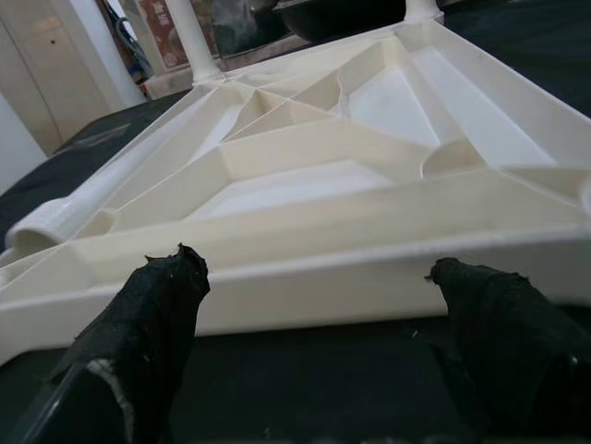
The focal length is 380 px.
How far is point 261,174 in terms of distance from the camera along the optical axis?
0.260 meters

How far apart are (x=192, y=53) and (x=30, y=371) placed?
17.55 inches

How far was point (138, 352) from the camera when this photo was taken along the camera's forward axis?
0.209ft

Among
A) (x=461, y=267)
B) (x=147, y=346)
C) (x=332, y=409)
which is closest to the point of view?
(x=147, y=346)

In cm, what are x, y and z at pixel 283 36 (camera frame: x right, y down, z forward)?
(-3.8, -47.4, 95.4)

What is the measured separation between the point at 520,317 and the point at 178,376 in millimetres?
69

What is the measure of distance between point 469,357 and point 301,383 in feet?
0.223

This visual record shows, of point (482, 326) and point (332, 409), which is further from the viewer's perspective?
point (332, 409)

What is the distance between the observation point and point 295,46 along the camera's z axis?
2.744ft

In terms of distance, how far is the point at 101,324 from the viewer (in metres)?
0.064

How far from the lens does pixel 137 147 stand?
0.306 metres

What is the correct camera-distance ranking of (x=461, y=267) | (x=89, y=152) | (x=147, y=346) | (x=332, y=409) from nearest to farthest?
(x=147, y=346)
(x=461, y=267)
(x=332, y=409)
(x=89, y=152)

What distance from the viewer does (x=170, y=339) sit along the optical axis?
77 millimetres

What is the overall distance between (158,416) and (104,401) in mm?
15

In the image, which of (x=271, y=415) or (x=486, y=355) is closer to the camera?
(x=486, y=355)

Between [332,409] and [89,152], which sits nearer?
[332,409]

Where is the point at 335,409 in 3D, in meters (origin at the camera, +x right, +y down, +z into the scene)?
(0.013, 0.062, 0.125)

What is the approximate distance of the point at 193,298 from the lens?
9.4cm

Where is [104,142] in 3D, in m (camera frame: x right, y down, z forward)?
(-0.270, -0.111, 0.523)

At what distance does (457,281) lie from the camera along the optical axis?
0.092m

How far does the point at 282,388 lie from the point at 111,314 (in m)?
0.087

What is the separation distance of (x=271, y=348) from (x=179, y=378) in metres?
0.072

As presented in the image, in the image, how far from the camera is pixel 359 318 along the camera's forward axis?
144 millimetres
